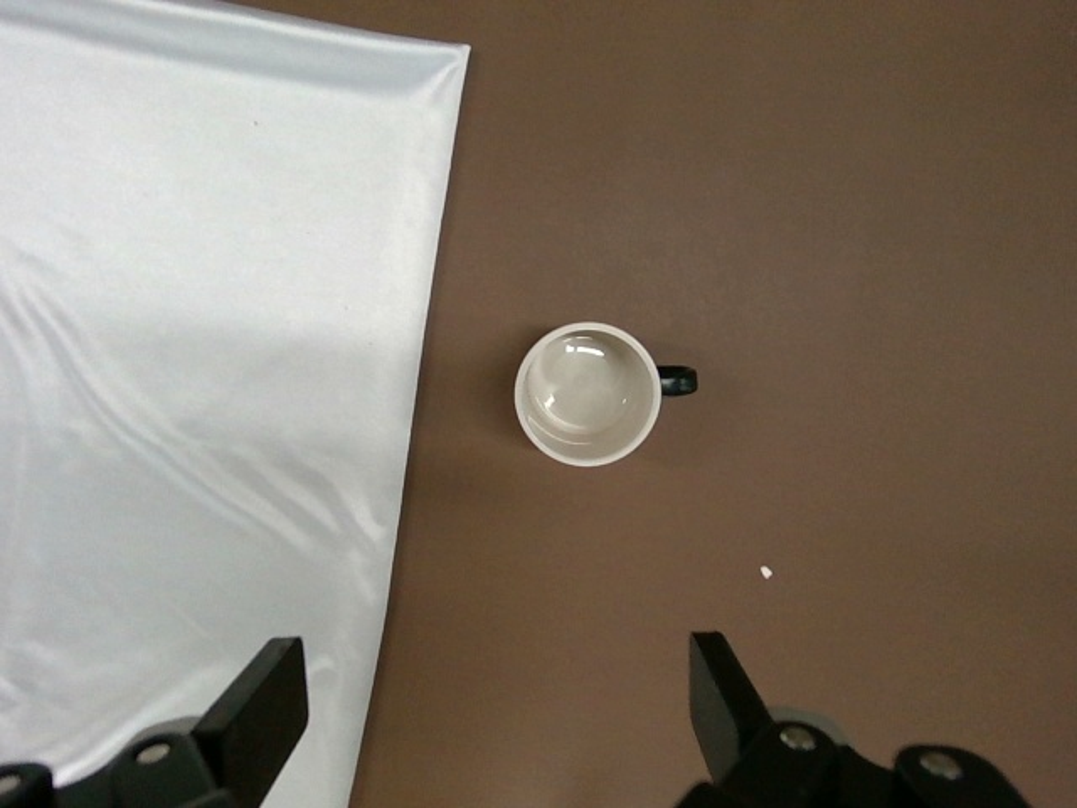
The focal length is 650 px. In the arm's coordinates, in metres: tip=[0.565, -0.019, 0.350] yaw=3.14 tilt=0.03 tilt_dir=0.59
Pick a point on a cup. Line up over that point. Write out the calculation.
Cup: pixel (593, 388)
Spot straight below the gripper: (533, 439)
Offset right in the image ≈ 0.045 m
Offset up in the image ≈ 0.027 m
Image right, in the arm's axes = (cos(yaw), sin(yaw)) = (cos(3.14), sin(3.14)) = (-1.000, 0.002)
Image up, in the arm's axes = (-sin(yaw), cos(yaw)) = (-0.002, -1.000)
Move = offset right × image right + offset up × image up = 0.045 × (-1.000, 0.002) + 0.027 × (-0.002, -1.000) = (-0.045, -0.027) m
New position = tip + move = (0.565, -0.019) + (-0.045, -0.027) = (0.520, -0.046) m
Length of the move = √((-0.045)² + (-0.027)²) = 0.052 m
Lined up before moving (within 0.02 m)? 0.052 ≥ 0.02, so no
